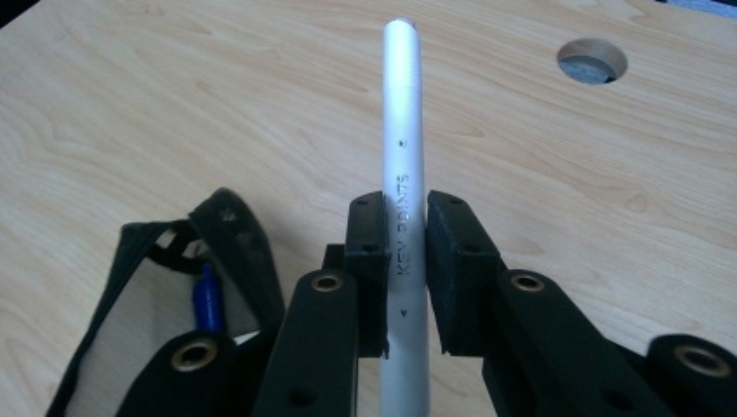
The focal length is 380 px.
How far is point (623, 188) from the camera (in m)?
0.238
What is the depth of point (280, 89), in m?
0.315
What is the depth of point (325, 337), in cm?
5.8
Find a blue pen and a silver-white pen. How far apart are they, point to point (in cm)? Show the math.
Blue pen: pixel (207, 301), depth ≈ 23.4 cm
Silver-white pen: pixel (404, 157), depth ≈ 10.2 cm
Gap across the image ≈ 13.1 cm
Depth gap = 23.4 - 10.2 = 13.2 cm
Straight-line distance = √(gap across the image² + depth gap²) = √(13.1² + 13.2²) = 18.6 cm
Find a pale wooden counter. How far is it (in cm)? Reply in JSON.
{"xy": [176, 113], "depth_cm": 31.7}
